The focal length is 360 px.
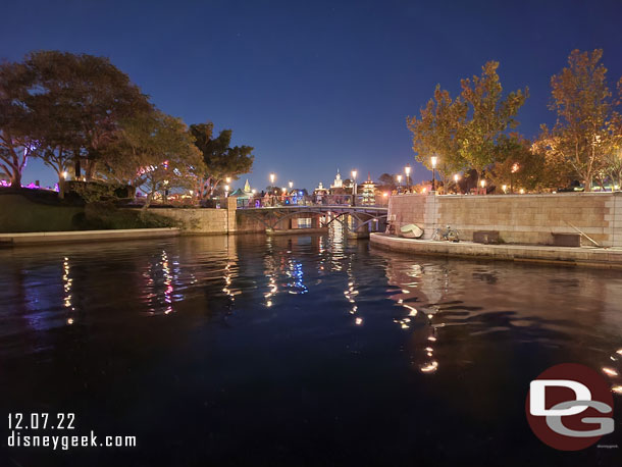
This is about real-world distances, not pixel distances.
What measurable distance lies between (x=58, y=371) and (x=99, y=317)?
386cm

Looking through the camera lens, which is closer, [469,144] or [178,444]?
[178,444]

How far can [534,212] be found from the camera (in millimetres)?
22359

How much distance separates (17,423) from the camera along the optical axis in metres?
5.03

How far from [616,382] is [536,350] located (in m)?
1.54

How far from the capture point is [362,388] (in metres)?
5.96

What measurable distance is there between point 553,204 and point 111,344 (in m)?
24.0

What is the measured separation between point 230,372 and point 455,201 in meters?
22.9

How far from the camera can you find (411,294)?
13117 mm

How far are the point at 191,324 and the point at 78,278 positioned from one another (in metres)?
10.1

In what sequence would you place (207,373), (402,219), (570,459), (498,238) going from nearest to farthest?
1. (570,459)
2. (207,373)
3. (498,238)
4. (402,219)

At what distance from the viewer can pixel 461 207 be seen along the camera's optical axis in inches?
997

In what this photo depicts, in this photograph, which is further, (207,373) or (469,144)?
(469,144)

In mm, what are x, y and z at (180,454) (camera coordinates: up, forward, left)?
(-2707, 4379, 1594)

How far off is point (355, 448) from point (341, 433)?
1.01ft

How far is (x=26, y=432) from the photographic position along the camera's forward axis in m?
4.84

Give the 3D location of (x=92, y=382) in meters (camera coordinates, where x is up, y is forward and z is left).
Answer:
(-2.61, 6.24, 3.82)

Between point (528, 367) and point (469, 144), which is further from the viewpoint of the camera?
point (469, 144)

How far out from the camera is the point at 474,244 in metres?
22.8

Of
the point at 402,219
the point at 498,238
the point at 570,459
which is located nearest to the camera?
the point at 570,459

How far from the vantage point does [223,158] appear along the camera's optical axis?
183 ft

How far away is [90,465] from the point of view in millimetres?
4242

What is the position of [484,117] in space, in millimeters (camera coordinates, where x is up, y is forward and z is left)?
(9871, 30453, -14828)
